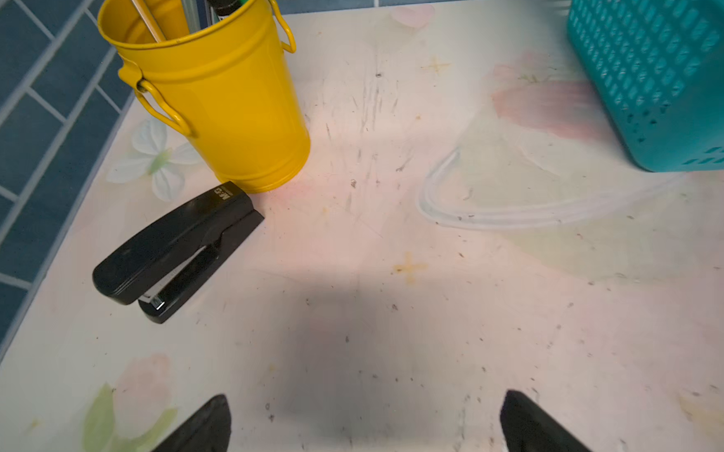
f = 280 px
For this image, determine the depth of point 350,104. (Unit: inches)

11.3 inches.

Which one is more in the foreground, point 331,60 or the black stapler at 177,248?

The black stapler at 177,248.

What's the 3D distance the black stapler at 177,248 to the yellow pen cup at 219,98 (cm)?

9.4 centimeters.

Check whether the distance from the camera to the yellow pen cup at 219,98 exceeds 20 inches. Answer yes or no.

No.

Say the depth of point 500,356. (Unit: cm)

16.8 centimeters.

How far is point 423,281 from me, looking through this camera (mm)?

195 millimeters.

